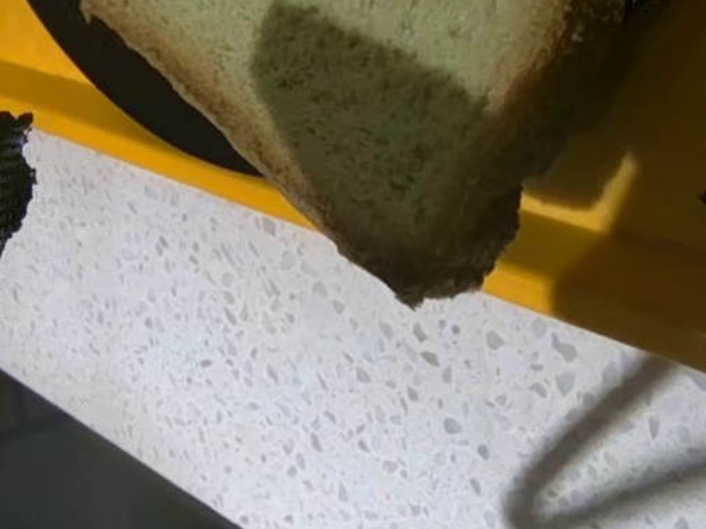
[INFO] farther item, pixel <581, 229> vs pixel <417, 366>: Pixel <417, 366>.
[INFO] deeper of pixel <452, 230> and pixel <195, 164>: Pixel <195, 164>.
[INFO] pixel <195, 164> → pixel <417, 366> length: 6.4 cm.
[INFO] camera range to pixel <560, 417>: 17.4 cm.
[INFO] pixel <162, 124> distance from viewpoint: 18.8 cm.
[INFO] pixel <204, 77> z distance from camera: 15.7 cm.
